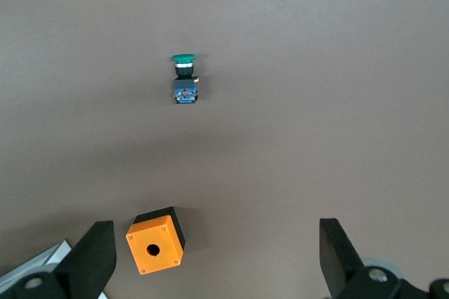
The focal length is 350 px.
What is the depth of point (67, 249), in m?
0.626
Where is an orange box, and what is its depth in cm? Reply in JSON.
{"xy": [154, 240], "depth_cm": 57.6}
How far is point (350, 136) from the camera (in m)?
0.609
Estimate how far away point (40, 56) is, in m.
0.580
